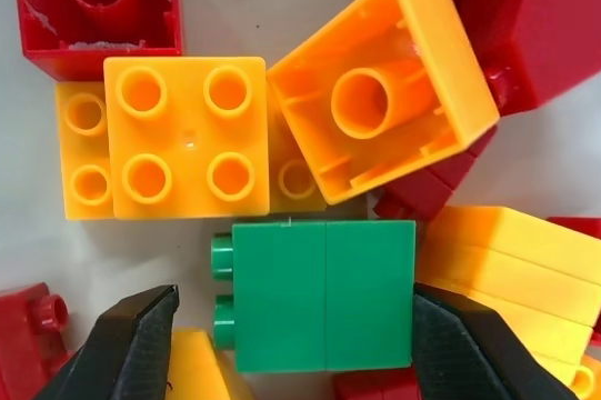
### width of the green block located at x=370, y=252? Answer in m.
0.018 meters

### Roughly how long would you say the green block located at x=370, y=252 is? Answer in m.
0.031 meters

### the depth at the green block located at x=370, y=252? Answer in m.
0.093 meters

